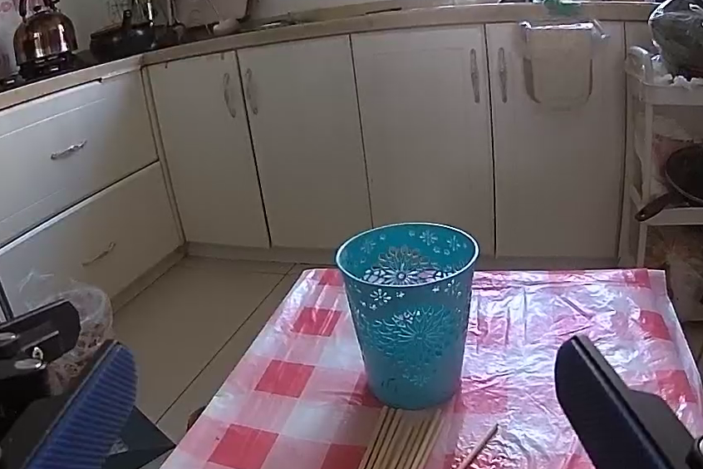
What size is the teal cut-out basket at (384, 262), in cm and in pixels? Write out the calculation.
True span ~ 19.1 cm
Edge pixels: (386, 404), (411, 222)
Span in the image = sqrt((411 - 386)**2 + (404 - 222)**2) = 184 px
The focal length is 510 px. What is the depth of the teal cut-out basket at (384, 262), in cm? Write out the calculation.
Depth = focal length * true span / span in the image = 510 * 19.1 / 184 = 52.9 cm
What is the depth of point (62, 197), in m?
1.313
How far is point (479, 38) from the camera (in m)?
1.242
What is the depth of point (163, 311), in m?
1.539
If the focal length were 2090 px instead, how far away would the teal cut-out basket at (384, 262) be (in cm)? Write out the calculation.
Depth = focal length * true span / span in the image = 2090 * 19.1 / 184 = 217.0 cm
